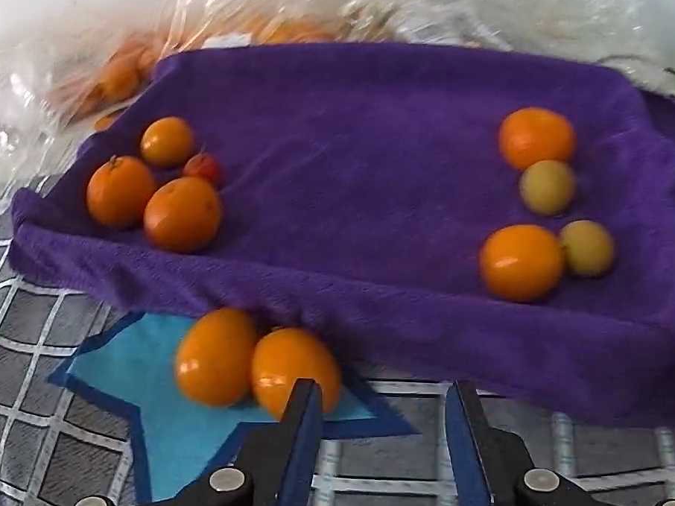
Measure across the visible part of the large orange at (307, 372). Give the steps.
Real size ≈ 3.2 cm
Edges: (251, 372), (340, 372)
Size in pixels = 340 - 251 = 89 px
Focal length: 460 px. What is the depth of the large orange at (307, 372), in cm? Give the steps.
Distance = focal length × real size / size in pixels = 460 × 3.2 / 89 = 16.5 cm
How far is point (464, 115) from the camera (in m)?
0.277
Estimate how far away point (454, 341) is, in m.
0.156
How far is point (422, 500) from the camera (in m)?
0.144
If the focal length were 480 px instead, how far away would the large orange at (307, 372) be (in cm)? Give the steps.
Distance = focal length × real size / size in pixels = 480 × 3.2 / 89 = 17.3 cm
